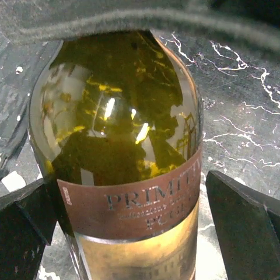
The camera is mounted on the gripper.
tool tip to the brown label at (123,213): 2 in.
